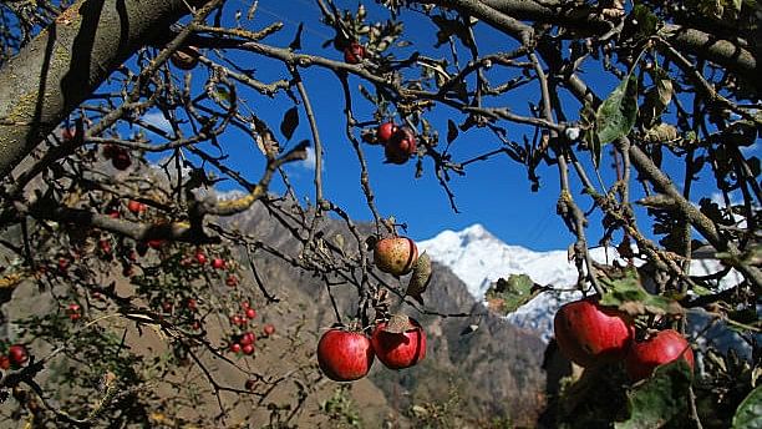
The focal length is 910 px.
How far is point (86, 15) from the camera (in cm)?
96.6
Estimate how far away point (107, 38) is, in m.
0.974
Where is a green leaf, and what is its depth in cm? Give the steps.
Pixel: (635, 297)
Edge pixels: (600, 281), (681, 312)
Span in the image = √((681 - 600)² + (312 - 281)²) = 87 px
Actual span ≈ 6.4 cm
Distance = focal length × actual span / span in the image = 910 × 6.4 / 87 = 66.9 cm
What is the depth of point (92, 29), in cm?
96.6
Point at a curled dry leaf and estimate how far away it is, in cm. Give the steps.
Pixel: (420, 278)
Edge pixels: (415, 299), (425, 252)
Span in the image = √((425 - 415)² + (299 - 252)²) = 48 px
Actual span ≈ 5.6 cm
Distance = focal length × actual span / span in the image = 910 × 5.6 / 48 = 106.2 cm
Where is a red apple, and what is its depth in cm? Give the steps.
Pixel: (592, 333)
Edge pixels: (553, 322), (629, 343)
Span in the image = √((629 - 553)² + (343 - 322)²) = 79 px
Actual span ≈ 7.4 cm
Distance = focal length × actual span / span in the image = 910 × 7.4 / 79 = 85.2 cm
